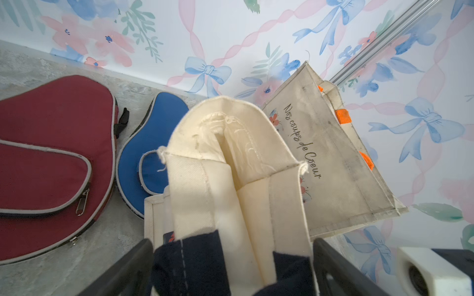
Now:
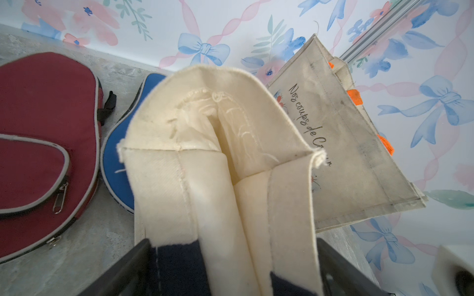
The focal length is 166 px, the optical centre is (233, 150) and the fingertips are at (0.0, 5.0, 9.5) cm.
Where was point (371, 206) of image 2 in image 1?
[355, 215]
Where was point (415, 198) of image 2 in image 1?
[391, 208]
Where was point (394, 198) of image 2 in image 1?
[374, 208]
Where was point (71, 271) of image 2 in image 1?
[87, 268]
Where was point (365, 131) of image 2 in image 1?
[349, 148]
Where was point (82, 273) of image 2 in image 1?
[97, 270]
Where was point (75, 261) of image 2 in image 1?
[91, 259]
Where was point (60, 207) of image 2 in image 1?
[82, 210]
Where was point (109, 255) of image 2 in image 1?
[120, 256]
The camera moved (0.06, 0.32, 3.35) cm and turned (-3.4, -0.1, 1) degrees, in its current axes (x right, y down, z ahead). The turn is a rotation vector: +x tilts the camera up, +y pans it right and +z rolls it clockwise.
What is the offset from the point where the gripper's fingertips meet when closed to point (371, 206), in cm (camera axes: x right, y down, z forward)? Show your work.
Match in image 1: (355, 215)
Lens distortion: small
Corrected for the turn = (355, 215) rotated by (3.4, 0.1, -1) degrees = (354, 202)
Disparity in x = 354 - 371 = -17 px
Pixels from centre = 354 - 233 = 121 px
Depth = (focal length * move right - pixels from centre * move ahead) / disparity = (166 * 0.06 - 121 * 3.35) / (-17) = (9.96 - 405.35) / (-17) = -395.39 / (-17) = 23.3 cm
Right of the camera ~ 19.5 cm
Down from the camera ~ 7.3 cm
From the fingertips = (right, down, depth) - fingertips = (19.5, 7.3, 23.3) - (0.0, 5.0, 9.5) = (19.5, 2.3, 13.8) cm
Between the fingers? no
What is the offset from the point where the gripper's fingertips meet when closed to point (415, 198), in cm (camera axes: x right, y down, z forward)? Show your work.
Match in image 1: (391, 208)
Lens distortion: small
Corrected for the turn = (391, 208) rotated by (3.4, 0.1, -1) degrees = (390, 195)
Disparity in x = 390 - 415 = -25 px
Pixels from centre = 390 - 233 = 157 px
Depth = (focal length * move right - pixels from centre * move ahead) / disparity = (166 * 0.06 - 157 * 3.35) / (-25) = (9.96 - 525.95) / (-25) = -515.99 / (-25) = 20.6 cm
Right of the camera ~ 22.7 cm
Down from the camera ~ 5.5 cm
From the fingertips = (right, down, depth) - fingertips = (22.7, 5.5, 20.6) - (0.0, 5.0, 9.5) = (22.7, 0.5, 11.1) cm
Between the fingers? no
